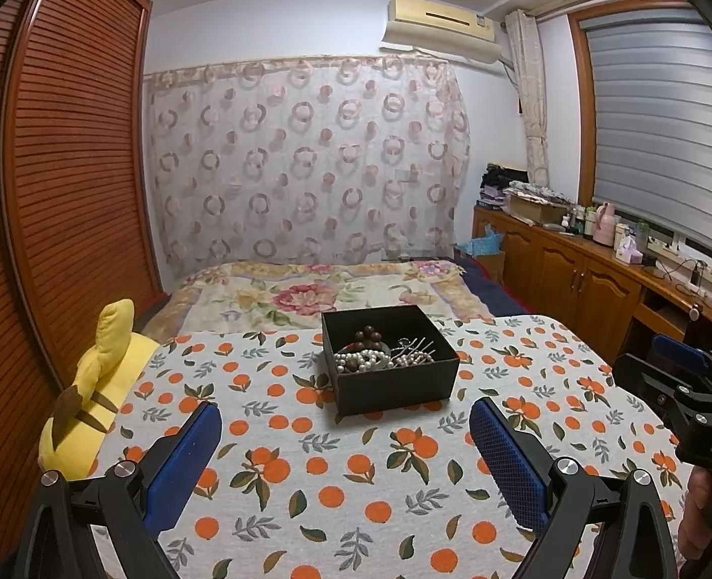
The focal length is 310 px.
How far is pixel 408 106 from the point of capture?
6.315 ft

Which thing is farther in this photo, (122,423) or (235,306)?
(235,306)

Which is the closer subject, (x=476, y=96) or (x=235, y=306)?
(x=235, y=306)

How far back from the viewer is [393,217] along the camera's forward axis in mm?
2227

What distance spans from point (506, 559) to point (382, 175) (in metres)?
2.203

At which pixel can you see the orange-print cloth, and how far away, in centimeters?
(327,497), 21.2 centimeters

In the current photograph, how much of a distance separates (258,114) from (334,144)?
1.865 ft

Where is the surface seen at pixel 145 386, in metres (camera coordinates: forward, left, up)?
(0.312, 0.268, -0.118)

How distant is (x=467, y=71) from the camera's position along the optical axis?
186.3 centimetres

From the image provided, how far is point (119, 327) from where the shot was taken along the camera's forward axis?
45.3cm

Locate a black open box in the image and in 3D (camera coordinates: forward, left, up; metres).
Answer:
[397,386], at (0.296, -0.042, -0.096)

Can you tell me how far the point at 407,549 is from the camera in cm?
16.7

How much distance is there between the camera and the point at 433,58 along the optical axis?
178.1 centimetres

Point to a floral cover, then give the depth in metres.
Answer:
(317, 290), 1.296 metres

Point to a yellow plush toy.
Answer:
[90,391]

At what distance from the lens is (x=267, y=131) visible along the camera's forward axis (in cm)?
185.2

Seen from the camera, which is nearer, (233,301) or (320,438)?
(320,438)

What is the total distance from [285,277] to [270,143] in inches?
42.27

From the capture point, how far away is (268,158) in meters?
1.925

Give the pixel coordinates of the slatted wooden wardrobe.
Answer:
[45, 225]

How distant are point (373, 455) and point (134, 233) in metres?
1.207

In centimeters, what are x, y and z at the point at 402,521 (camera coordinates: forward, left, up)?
(19.1, -3.9, -18.0)
